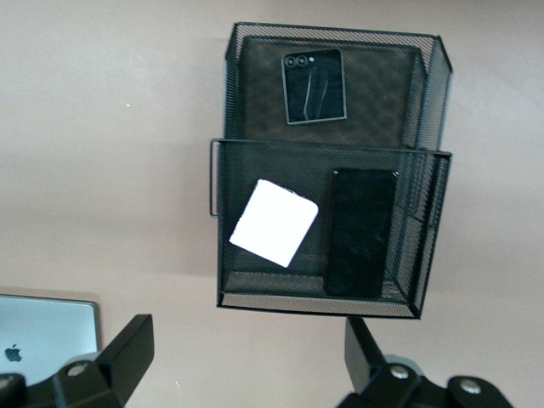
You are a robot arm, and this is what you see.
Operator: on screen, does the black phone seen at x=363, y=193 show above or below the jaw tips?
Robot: above
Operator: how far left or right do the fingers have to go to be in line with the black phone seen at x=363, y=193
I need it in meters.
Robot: right 0.113m
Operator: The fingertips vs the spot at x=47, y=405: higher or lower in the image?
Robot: higher
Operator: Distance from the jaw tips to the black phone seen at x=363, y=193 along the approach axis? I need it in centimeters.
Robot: 21.0cm
